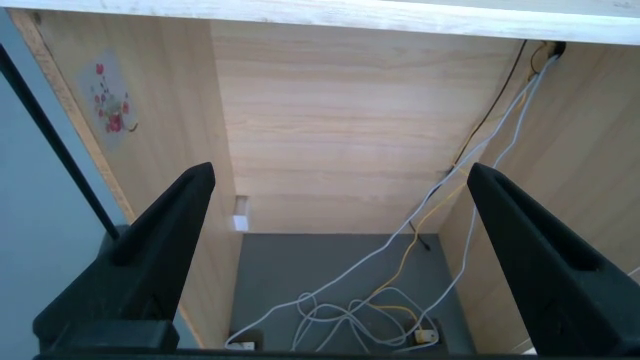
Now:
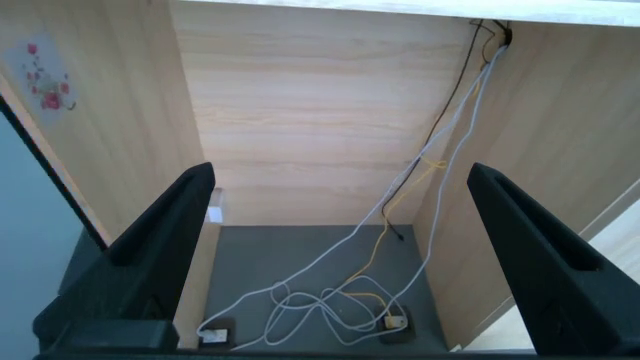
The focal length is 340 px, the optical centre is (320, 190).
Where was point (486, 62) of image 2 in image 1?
[535, 72]
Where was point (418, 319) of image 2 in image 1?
[449, 334]
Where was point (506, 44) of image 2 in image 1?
[557, 53]
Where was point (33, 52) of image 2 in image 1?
[100, 72]
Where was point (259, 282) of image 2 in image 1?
[285, 293]
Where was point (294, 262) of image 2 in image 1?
[320, 272]
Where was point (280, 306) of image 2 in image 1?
[308, 318]
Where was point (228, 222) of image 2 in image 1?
[253, 230]
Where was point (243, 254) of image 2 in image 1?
[268, 264]
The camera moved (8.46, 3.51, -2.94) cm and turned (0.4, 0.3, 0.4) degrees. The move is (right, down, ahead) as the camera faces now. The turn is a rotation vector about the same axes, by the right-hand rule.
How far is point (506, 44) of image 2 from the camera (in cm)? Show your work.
Match in image 1: (557, 53)
Lens distortion: small
Without the rotation = (557, 53) rotated by (-0.4, -0.3, -0.4) degrees = (553, 55)
Shift in x = 553 - 506 = 47 px
Pixels from centre = 553 - 320 = 233 px
Depth = (focal length * move right - pixels from centre * move ahead) / shift = (340 * 8.46 - 233 * (-2.94)) / 47 = (2876.4 - (-685.02)) / 47 = 3561.42 / 47 = 75.8 cm
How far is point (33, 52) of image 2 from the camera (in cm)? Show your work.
Match in image 1: (100, 72)
Lens distortion: small
Without the rotation = (100, 72) rotated by (-0.4, -0.3, -0.4) degrees = (97, 76)
Shift in x = 97 - 33 = 64 px
Pixels from centre = 97 - 320 = -223 px
Depth = (focal length * move right - pixels from centre * move ahead) / shift = (340 * 8.46 - (-223) * (-2.94)) / 64 = (2876.4 - 655.62) / 64 = 2220.78 / 64 = 34.7 cm
